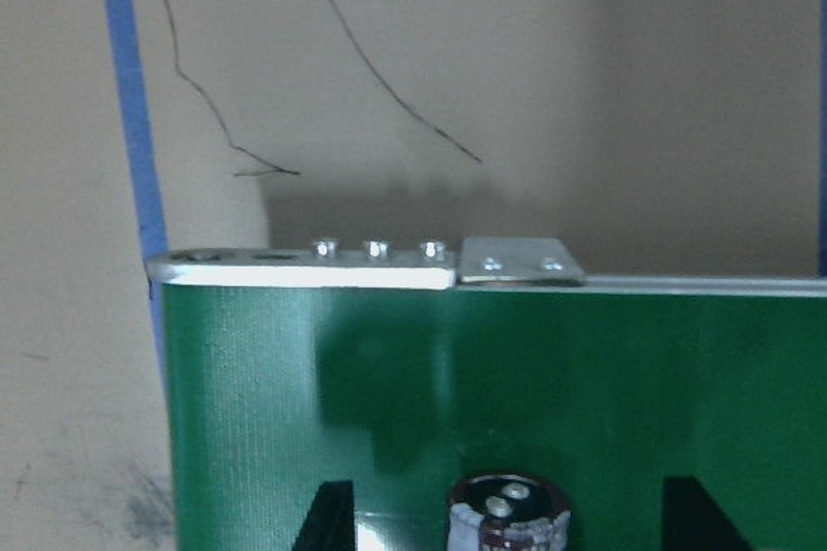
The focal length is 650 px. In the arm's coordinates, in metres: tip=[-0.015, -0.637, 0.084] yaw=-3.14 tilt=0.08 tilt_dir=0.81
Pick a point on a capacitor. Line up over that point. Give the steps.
Capacitor: at (509, 516)
Spot straight below the gripper: (504, 494)
Gap right in the picture ~ 0.001 m
Gap up in the picture ~ -0.004 m
Picture right, in the arm's axes = (cos(yaw), sin(yaw)) = (cos(-3.14), sin(-3.14)) = (-1.000, -0.002)
Picture up, in the arm's axes = (-sin(yaw), cos(yaw)) = (0.002, -1.000)
Move = gap right * picture right + gap up * picture up = 0.001 * (-1.000, -0.002) + (-0.004) * (0.002, -1.000) = (-0.001, 0.004) m
Target = tip + move = (-0.015, -0.637) + (-0.001, 0.004) = (-0.016, -0.633) m
Distance to move = sqrt((-0.001)**2 + 0.004**2) = 0.004 m
Lined up already (within 0.02 m)? 0.004 < 0.02, so yes
